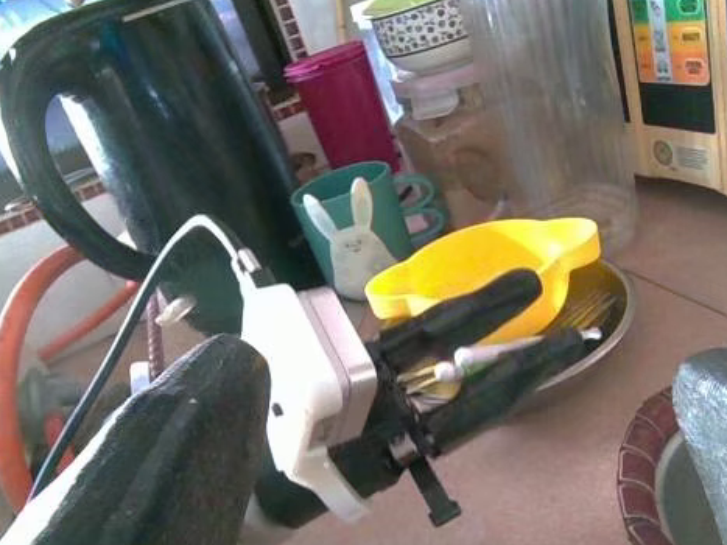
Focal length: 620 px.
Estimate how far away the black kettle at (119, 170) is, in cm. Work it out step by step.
Physical size ≈ 18.9 cm
Edges: (33, 198), (272, 123)
Size in pixels = √((272 - 33)² + (198 - 123)²) = 250 px
Distance = focal length × physical size / size in pixels = 620 × 18.9 / 250 = 46.9 cm
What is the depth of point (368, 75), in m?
0.746
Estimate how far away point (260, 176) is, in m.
0.514
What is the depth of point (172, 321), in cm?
51.8
